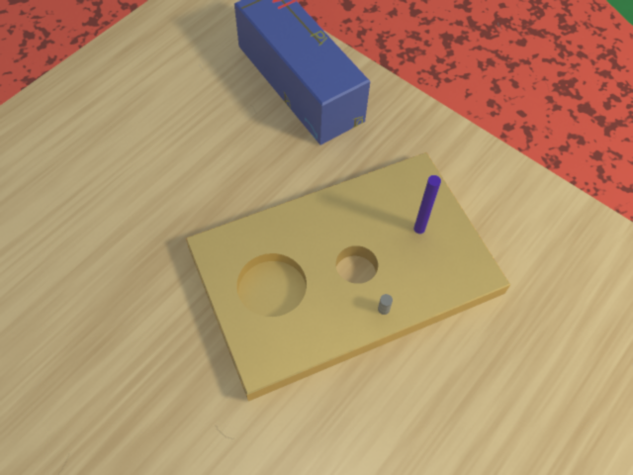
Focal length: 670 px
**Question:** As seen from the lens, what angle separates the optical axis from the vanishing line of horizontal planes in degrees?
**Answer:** 61

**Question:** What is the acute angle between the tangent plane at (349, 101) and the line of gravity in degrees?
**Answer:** 0

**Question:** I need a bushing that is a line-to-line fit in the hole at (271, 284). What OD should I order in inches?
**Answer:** 1

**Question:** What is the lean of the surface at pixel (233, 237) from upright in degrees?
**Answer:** 90

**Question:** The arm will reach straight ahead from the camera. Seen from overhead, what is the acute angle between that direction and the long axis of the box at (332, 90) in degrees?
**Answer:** 36

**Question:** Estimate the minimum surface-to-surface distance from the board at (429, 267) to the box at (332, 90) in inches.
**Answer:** 1

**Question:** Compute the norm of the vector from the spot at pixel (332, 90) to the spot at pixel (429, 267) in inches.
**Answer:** 3

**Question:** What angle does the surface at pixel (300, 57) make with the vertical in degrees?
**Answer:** 90

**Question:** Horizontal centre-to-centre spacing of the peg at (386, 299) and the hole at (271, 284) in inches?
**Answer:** 2

